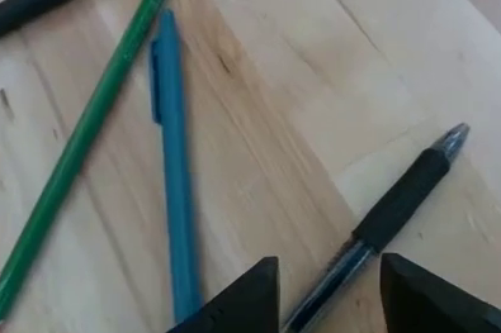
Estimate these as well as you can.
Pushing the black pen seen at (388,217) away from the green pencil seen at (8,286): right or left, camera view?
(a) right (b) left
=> a
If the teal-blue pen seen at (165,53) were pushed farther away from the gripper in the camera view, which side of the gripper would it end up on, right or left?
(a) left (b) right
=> a
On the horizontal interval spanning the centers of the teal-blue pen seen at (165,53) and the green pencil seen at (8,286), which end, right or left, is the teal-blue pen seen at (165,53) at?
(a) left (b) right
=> b
